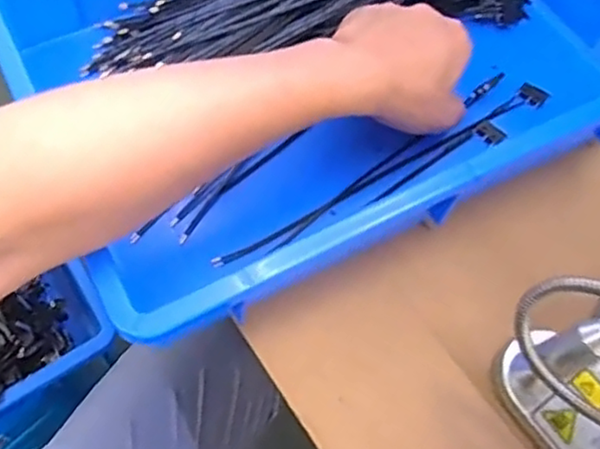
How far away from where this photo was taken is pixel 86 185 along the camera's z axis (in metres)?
0.271

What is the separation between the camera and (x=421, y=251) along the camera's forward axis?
0.450m

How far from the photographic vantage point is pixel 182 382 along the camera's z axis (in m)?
0.550

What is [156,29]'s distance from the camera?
1.630 ft

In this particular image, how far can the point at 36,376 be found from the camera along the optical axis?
0.584 m

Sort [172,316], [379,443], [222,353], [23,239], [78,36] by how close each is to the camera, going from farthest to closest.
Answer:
[222,353] > [78,36] > [379,443] > [172,316] > [23,239]

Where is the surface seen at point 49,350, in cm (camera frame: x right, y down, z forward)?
(-23.5, 11.8, 61.6)

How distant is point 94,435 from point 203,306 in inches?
9.46

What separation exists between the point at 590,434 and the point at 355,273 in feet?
0.518

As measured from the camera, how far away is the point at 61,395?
0.691 metres

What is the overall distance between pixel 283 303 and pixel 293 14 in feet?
0.761

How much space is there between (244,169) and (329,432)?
180 mm

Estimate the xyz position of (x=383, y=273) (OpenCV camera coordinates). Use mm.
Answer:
(54, 31, 441)

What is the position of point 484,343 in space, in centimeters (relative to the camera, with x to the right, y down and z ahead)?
(11.1, 7.2, 42.5)

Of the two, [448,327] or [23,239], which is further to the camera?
[448,327]

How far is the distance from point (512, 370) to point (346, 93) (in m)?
0.191

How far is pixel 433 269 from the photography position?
1.459 ft

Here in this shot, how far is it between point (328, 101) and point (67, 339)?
0.413m

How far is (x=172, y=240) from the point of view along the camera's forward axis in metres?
0.433

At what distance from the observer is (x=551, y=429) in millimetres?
399

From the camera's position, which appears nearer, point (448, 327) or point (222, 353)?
point (448, 327)

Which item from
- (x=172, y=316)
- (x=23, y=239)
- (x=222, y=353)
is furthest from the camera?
(x=222, y=353)

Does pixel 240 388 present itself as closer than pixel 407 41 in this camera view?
No
